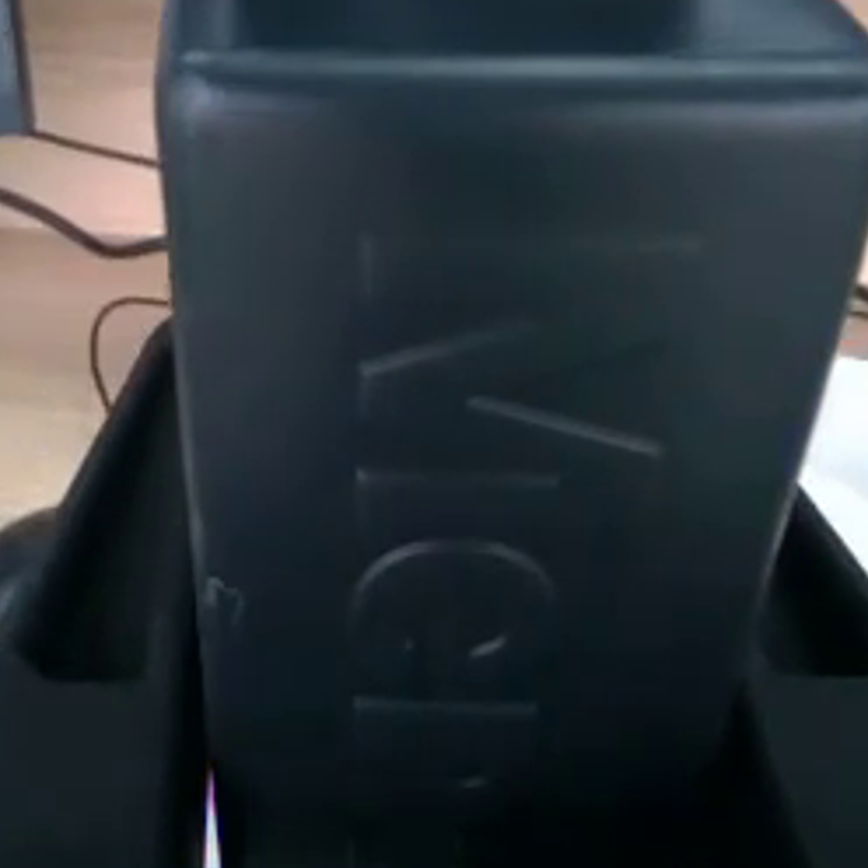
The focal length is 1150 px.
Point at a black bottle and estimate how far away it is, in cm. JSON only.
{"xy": [526, 99], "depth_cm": 5.3}
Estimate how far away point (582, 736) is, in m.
0.08
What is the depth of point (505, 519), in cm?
6.7
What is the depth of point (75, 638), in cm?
8.5
